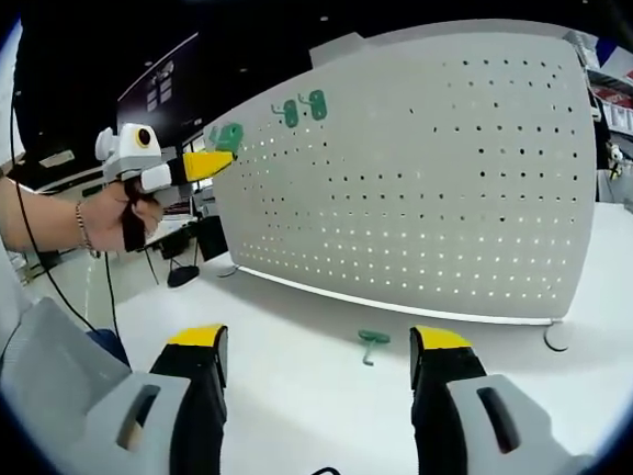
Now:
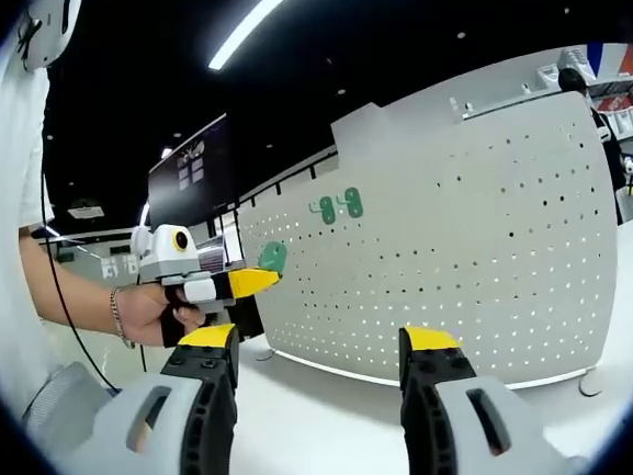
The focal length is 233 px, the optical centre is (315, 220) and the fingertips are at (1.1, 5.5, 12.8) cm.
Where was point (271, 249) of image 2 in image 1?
[228, 131]
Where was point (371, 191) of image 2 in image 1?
[337, 97]
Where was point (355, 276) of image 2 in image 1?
[318, 187]
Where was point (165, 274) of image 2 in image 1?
[125, 170]
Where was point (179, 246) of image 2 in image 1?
[141, 142]
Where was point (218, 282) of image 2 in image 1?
[174, 167]
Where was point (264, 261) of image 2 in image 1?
[220, 141]
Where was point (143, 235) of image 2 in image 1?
[107, 138]
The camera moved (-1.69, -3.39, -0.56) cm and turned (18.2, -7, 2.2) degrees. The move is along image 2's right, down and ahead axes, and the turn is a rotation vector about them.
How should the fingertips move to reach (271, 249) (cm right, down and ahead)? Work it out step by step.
Match in image 1: (228, 131)
Lens distortion: too large to triangulate
Depth by eye ≈ 23.2 cm
Right of the camera ≈ -4.5 cm
Down from the camera ≈ 3.0 cm
Offset = (right, down, depth) - fingertips = (-4.5, 3.0, 23.2) - (1.1, 5.5, 12.8) = (-5.6, -2.5, 10.4) cm
Between the fingers? no
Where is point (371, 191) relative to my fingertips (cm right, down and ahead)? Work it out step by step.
Match in image 1: (337, 97)
Lens distortion: too large to triangulate
Depth by eye ≈ 31.8 cm
Right of the camera ≈ 7.9 cm
Down from the camera ≈ -4.1 cm
Offset = (right, down, depth) - fingertips = (7.9, -4.1, 31.8) - (1.1, 5.5, 12.8) = (6.8, -9.6, 19.0) cm
Between the fingers? no
